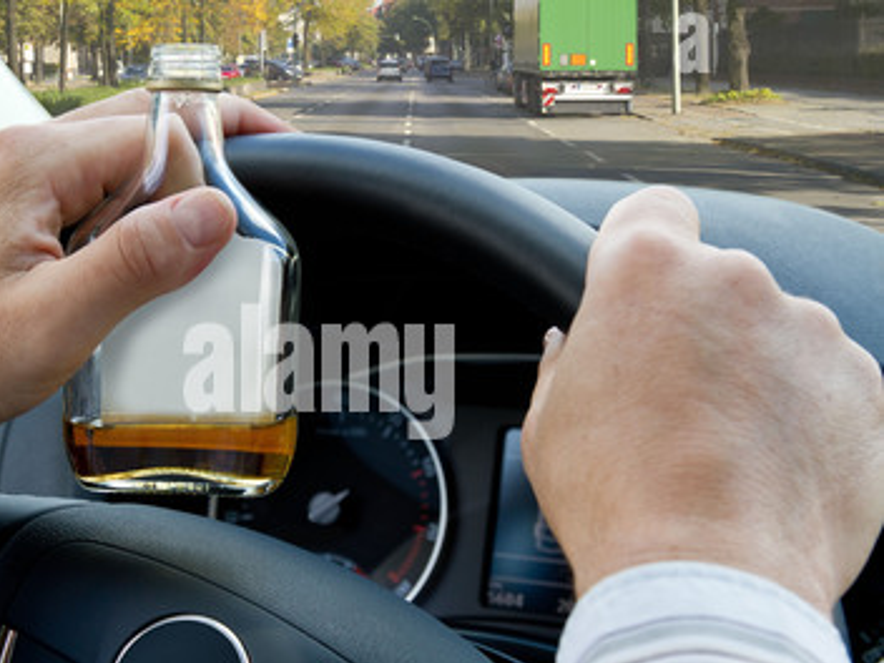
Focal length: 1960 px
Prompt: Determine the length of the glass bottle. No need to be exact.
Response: It's about 17 centimetres long.

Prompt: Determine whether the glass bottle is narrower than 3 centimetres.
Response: No

